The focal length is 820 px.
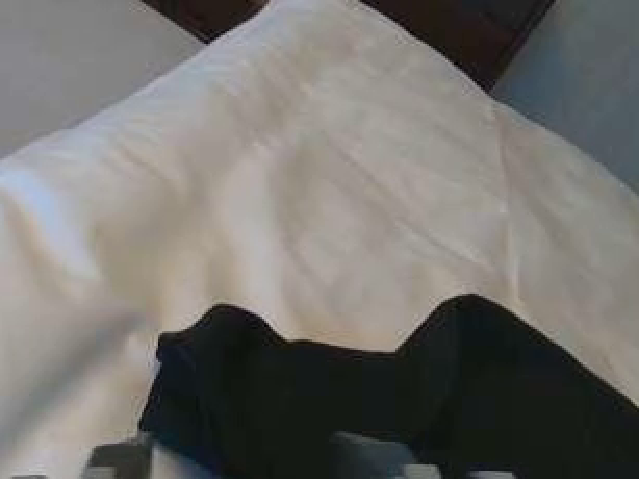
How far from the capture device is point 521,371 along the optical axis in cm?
45.5

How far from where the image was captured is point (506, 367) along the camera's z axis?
44.8 centimetres

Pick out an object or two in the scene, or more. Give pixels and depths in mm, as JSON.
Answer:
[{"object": "sleeve", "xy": [248, 398], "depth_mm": 279}]

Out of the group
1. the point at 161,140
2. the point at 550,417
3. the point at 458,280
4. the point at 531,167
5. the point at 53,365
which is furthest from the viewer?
the point at 531,167

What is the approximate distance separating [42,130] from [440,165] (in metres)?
0.39

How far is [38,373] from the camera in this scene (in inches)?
10.22

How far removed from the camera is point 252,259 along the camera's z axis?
42.5 cm

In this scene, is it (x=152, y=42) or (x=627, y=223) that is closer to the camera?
(x=627, y=223)

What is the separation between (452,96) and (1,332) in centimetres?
94.7

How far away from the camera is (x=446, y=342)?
15.14 inches

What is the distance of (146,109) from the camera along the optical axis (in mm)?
535

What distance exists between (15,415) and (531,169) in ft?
2.85

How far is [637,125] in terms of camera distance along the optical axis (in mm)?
3383

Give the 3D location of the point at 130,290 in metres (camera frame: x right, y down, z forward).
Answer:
(-0.077, 0.021, 0.328)

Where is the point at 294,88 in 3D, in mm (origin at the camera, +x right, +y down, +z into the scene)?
(-25, -145, 803)

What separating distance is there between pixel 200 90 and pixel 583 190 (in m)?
0.65

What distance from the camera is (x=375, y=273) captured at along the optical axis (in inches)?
19.26

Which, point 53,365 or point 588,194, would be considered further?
point 588,194
